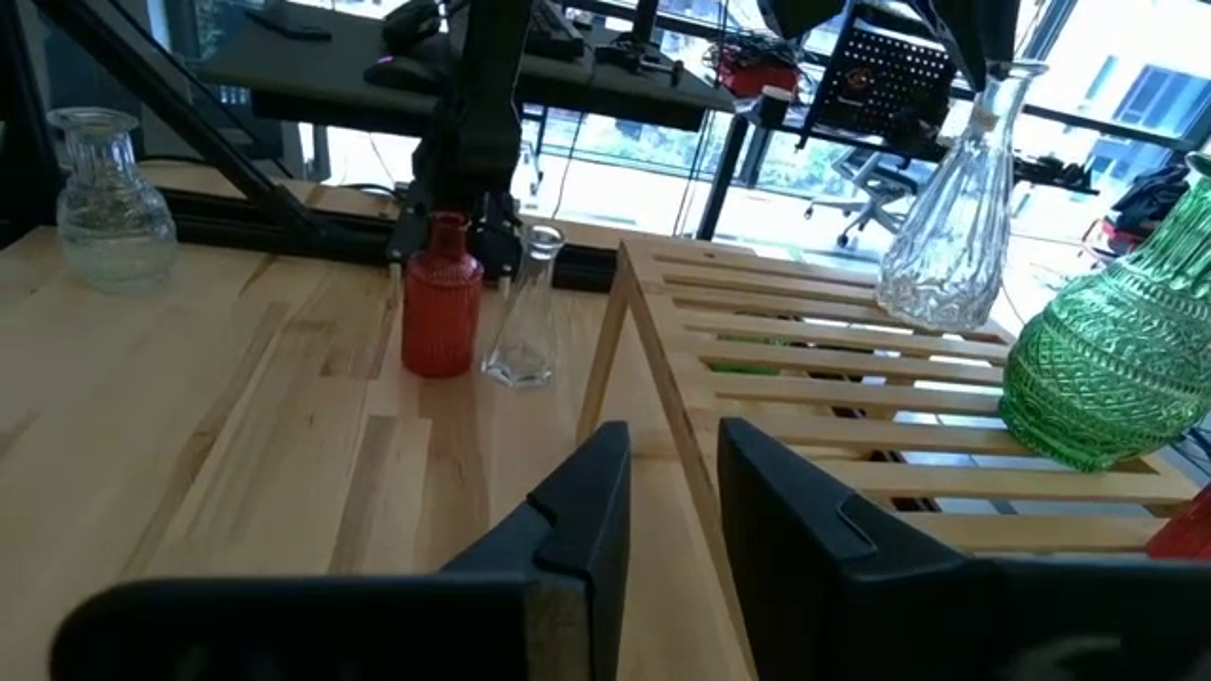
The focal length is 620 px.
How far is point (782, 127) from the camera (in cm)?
228.4
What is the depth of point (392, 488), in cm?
39.5
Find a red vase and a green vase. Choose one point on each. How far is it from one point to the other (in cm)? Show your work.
Red vase: pixel (443, 280), depth: about 45.9 cm
Green vase: pixel (1107, 369), depth: about 25.0 cm
Offset in the image plane: about 33.7 cm
Depth offset = 45.9 - 25.0 = 20.9 cm
Distance = sqrt(offset in the image plane^2 + depth offset^2) = sqrt(33.7^2 + 20.9^2) = 39.7 cm
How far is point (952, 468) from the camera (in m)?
0.259
